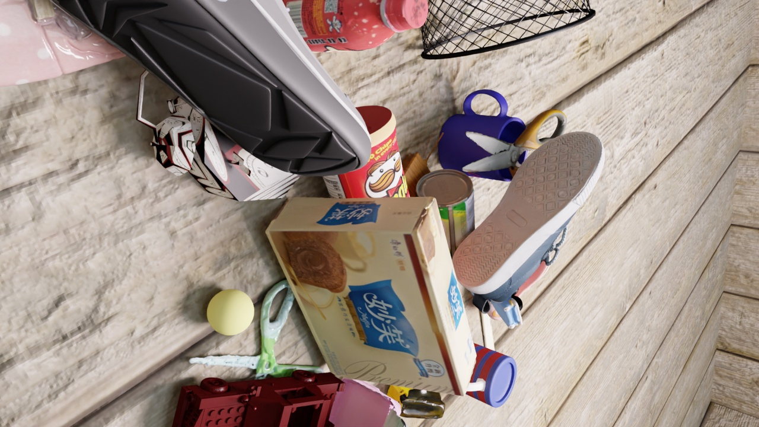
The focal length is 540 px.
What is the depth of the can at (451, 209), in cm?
65.6
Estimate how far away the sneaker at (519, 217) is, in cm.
63.0
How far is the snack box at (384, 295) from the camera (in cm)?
52.8
